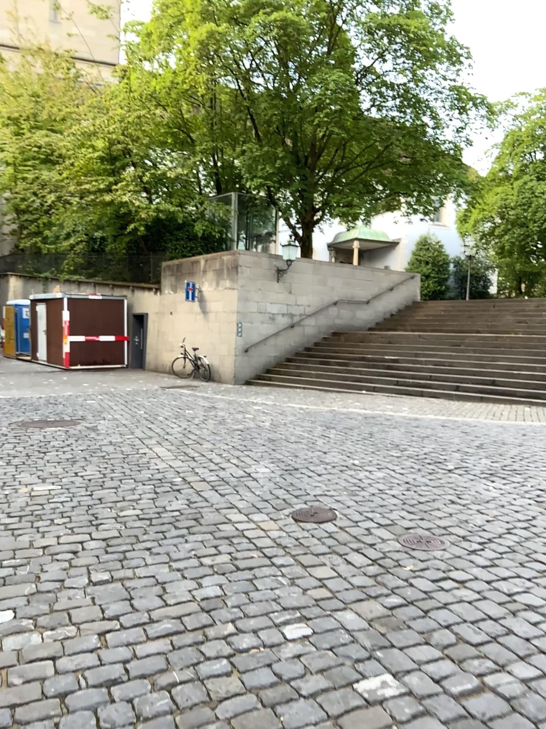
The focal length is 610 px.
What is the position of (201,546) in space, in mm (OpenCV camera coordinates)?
(-418, 1064, 3521)

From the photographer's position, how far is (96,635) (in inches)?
98.3

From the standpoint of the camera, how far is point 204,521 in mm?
3996

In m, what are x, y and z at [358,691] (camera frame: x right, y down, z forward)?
(0.29, 1.15, 2.12)

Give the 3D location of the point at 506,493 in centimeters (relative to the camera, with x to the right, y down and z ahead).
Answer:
(179, 100, 470)

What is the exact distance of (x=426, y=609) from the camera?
275cm

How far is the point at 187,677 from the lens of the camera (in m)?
2.20

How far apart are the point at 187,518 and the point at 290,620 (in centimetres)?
157

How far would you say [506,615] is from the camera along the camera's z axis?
106 inches

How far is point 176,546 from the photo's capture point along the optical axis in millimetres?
3514

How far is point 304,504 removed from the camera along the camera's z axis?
4.42 m

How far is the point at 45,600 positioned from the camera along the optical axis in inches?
110

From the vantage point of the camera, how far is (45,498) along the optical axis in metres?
4.46

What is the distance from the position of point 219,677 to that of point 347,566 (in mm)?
1205
